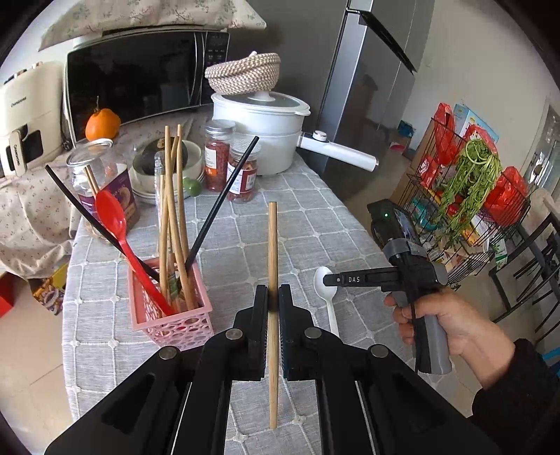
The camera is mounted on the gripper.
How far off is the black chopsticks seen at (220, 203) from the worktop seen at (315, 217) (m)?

0.297 metres.

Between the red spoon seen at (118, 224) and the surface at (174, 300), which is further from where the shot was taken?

The surface at (174, 300).

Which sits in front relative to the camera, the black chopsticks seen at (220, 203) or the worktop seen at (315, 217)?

The black chopsticks.

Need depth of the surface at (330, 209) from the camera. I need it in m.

0.476 metres.

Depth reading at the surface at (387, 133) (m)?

1.004 metres.

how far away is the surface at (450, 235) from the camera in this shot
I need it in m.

0.372 metres.

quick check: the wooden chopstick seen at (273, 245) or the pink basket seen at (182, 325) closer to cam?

The wooden chopstick.

